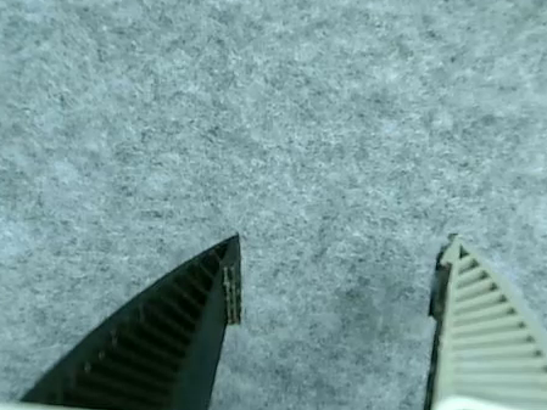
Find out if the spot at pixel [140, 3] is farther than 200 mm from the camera Nope.
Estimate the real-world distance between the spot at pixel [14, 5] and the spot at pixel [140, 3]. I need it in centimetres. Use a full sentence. From the spot at pixel [14, 5] to the spot at pixel [140, 3] it is 2.7 cm.
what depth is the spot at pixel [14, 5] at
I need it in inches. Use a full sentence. The spot at pixel [14, 5] appears at a camera distance of 4.6 in.
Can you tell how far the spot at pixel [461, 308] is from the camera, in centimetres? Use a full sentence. The spot at pixel [461, 308] is at a depth of 10.2 cm.
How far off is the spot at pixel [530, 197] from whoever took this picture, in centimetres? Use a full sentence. The distance between the lens and the spot at pixel [530, 197] is 13.5 cm.
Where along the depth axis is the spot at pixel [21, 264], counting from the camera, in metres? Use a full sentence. Along the camera's viewing axis, the spot at pixel [21, 264] is 0.141 m out.
